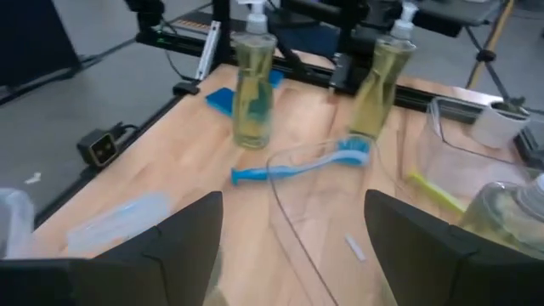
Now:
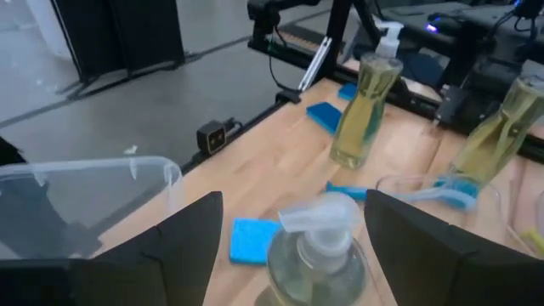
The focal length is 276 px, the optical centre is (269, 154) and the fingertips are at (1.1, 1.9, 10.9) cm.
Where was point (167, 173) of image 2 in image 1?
[11, 206]
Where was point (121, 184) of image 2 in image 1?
out of view
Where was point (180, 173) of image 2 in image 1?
[30, 204]
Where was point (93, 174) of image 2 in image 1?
out of view
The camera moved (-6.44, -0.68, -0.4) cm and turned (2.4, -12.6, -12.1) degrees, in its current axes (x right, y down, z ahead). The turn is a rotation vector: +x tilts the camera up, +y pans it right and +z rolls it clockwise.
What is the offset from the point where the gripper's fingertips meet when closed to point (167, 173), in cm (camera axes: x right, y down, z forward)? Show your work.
Match in image 1: (11, 206)
Lens distortion: small
Without the rotation = (11, 206) rotated by (-2.4, 12.6, 12.1) degrees = (100, 168)
Disparity in x = 100 - 167 = -67 px
Pixels from centre = 100 - 269 = -169 px
Depth = (focal length × move right - pixels from centre × move ahead) / disparity = (276 × (-6.44) - (-169) × (-0.4)) / (-67) = (-1777.44 - 67.6) / (-67) = -1845.04 / (-67) = 27.5 cm
Right of the camera = (x - centre x) × depth / focal length = (167 - 269) × 27.5 / 276 = -10.2 cm
Down from the camera = (y - centre y) × depth / focal length = (173 - 154) × 27.5 / 276 = 1.9 cm
From the fingertips = (right, down, depth) - fingertips = (-10.2, 1.9, 27.5) - (1.1, 1.9, 10.9) = (-11.3, 0.0, 16.6) cm
Would closing now pinch that exact spot? no
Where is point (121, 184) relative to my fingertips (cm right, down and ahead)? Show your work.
Match in image 1: out of view, so can't triangulate
Depth ≈ 29.0 cm
Right of the camera ≈ -15.7 cm
Down from the camera ≈ 3.1 cm
From the fingertips = (right, down, depth) - fingertips = (-15.7, 3.1, 29.0) - (1.1, 1.9, 10.9) = (-16.8, 1.2, 18.1) cm
Would closing now pinch that exact spot? no
